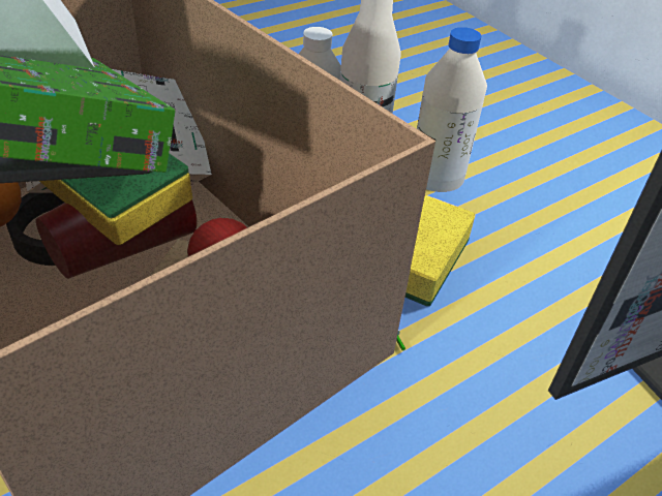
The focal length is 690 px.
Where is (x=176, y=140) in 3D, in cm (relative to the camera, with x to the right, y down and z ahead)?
(-14.9, -10.4, 66.3)

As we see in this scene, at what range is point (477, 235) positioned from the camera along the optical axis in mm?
711

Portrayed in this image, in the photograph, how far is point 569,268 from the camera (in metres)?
0.683

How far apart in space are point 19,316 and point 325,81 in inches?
13.18

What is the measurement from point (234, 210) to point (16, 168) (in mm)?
279

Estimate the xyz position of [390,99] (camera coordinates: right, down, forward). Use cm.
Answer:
(6.2, -15.5, 71.6)

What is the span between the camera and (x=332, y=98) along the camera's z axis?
0.498 m

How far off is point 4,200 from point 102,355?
331 mm

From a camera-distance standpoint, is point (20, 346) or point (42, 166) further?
point (42, 166)

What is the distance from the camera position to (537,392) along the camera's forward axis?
1.873ft

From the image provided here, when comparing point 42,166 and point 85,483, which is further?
point 42,166

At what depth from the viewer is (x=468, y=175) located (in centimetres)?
78.5

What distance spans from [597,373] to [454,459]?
138 mm

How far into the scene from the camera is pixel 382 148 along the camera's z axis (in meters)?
0.479

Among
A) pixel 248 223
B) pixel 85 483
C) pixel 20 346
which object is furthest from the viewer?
pixel 248 223

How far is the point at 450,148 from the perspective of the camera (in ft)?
2.359

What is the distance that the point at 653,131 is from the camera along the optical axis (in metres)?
0.877
